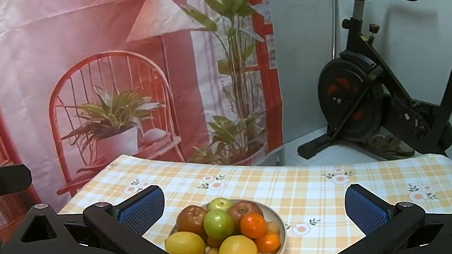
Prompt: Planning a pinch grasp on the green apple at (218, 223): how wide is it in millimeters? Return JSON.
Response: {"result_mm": 46}

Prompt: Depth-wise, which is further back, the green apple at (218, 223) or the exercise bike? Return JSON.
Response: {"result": "exercise bike"}

